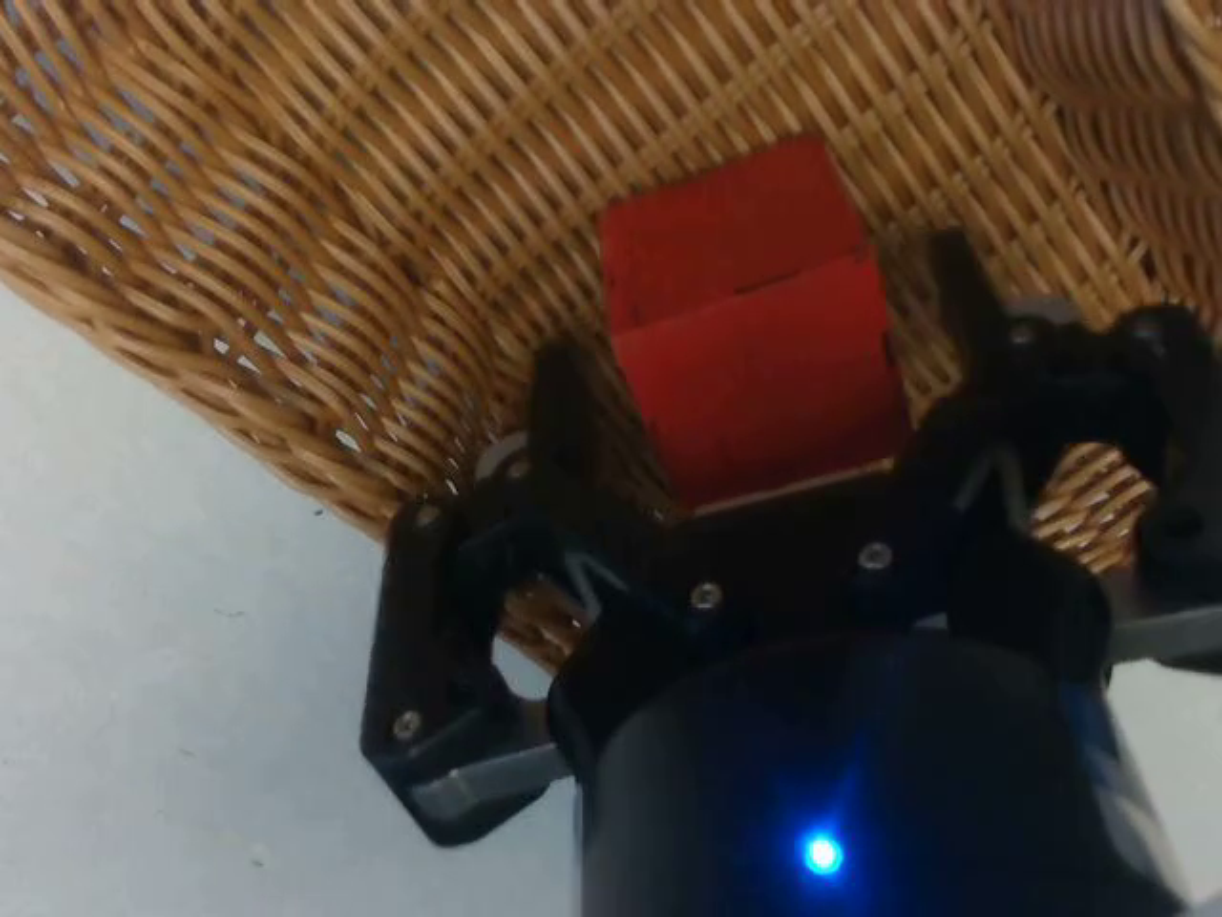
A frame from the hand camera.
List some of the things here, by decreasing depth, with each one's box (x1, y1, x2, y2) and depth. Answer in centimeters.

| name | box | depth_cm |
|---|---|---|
| brown wicker basket | [0, 0, 1222, 565] | 24.9 |
| red block | [600, 138, 865, 334] | 22.8 |
| red block | [615, 254, 909, 506] | 22.1 |

